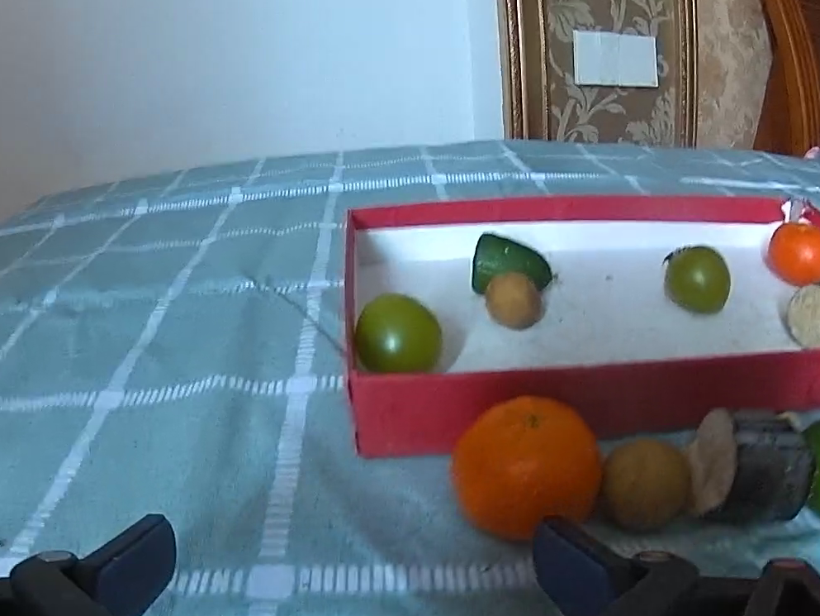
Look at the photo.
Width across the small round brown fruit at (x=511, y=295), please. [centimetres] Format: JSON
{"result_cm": 2.6}
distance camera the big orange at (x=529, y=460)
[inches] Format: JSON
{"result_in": 6.3}
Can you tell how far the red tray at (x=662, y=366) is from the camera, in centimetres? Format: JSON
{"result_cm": 18.9}
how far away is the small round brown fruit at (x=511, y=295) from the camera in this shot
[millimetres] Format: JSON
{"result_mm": 264}
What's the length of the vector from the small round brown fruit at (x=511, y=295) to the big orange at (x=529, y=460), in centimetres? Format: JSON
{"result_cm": 12.1}
